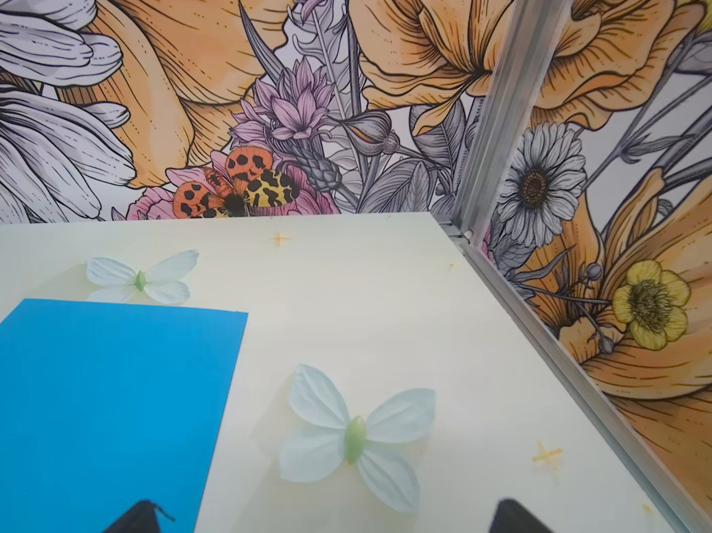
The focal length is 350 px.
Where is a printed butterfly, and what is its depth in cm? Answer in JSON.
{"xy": [253, 186], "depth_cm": 44.0}
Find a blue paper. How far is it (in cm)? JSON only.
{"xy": [71, 424], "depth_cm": 22.9}
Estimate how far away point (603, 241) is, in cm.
31.9
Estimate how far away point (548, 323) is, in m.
0.38
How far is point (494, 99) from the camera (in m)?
0.41
